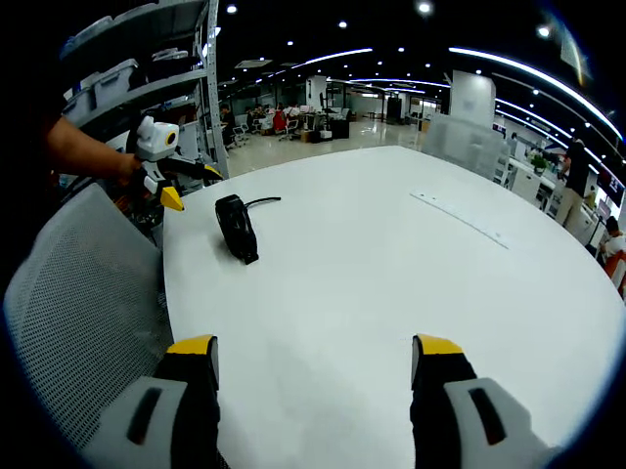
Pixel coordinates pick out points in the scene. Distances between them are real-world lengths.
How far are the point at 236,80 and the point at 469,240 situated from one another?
728.8cm

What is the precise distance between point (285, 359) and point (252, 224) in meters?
0.277

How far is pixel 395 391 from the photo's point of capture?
156 mm

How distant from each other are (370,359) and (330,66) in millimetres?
7332

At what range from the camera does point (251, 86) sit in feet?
16.399

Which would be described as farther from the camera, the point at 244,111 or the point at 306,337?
the point at 244,111

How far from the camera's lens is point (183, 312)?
9.14 inches

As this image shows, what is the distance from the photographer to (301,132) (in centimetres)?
440.0

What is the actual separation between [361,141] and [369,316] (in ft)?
16.102

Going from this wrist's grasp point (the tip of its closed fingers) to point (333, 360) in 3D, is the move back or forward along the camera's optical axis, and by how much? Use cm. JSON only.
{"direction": "forward", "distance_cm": 6.6}

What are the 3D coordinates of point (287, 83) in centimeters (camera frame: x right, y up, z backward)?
(-92.6, 500.8, -511.8)

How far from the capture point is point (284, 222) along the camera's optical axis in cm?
40.2

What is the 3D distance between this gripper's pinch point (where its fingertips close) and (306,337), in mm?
101

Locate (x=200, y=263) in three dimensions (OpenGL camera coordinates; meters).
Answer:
(-0.197, -0.038, -0.311)

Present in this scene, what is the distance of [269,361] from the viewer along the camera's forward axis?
0.190 metres

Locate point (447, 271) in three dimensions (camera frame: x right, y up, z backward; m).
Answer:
(0.212, -0.048, -0.284)

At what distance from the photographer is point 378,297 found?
0.839 feet

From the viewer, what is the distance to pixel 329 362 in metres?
0.190

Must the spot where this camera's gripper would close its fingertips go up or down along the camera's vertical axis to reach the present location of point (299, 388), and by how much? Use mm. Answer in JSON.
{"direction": "down", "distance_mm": 84}

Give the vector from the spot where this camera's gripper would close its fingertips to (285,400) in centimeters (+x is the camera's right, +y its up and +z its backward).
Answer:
(-3.4, -9.2, -3.0)

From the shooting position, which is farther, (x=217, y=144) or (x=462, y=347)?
(x=217, y=144)

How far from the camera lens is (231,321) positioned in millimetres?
227

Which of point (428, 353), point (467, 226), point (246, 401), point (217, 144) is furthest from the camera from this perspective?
point (217, 144)

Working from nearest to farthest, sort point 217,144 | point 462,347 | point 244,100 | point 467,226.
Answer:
point 462,347 < point 467,226 < point 217,144 < point 244,100

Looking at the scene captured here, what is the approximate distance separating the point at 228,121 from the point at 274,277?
6135 millimetres

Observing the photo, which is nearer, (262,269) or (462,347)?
(462,347)

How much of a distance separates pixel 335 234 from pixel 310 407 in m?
0.281
